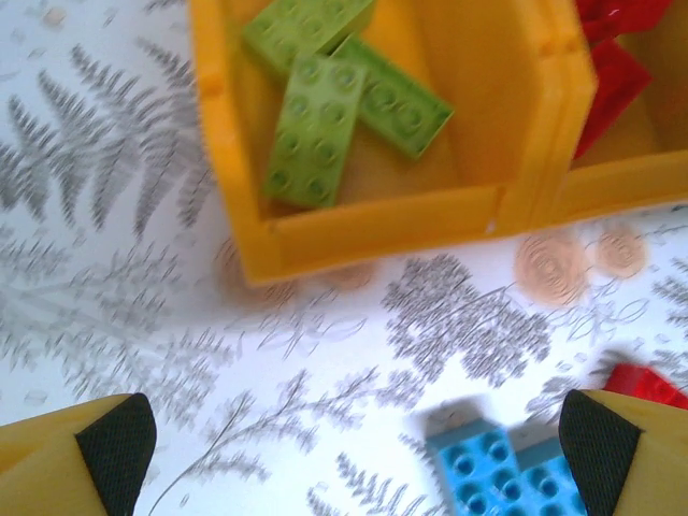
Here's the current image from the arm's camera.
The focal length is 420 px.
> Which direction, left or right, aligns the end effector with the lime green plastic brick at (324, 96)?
left
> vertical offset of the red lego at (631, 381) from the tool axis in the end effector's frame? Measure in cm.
down by 6.6cm
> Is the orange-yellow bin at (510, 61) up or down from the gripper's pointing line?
up
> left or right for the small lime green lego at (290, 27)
left
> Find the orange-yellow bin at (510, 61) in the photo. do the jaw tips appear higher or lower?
lower
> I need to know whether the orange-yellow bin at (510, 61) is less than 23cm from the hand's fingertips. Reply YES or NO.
YES
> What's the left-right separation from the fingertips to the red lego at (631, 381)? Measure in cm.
right by 13.2cm
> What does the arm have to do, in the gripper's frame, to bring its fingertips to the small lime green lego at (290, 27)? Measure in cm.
left by 2.9cm, up by 8.4cm, forward by 15.3cm
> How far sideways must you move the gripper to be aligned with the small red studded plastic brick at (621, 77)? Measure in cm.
right by 13.6cm
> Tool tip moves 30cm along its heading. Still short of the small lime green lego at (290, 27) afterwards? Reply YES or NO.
NO
